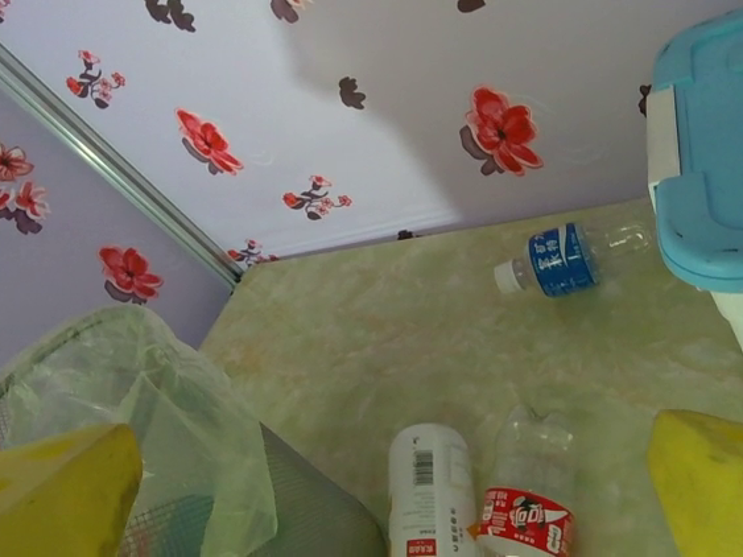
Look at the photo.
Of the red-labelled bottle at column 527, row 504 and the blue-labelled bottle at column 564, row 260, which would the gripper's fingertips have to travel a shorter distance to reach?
red-labelled bottle
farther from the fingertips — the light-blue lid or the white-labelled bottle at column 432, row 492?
white-labelled bottle
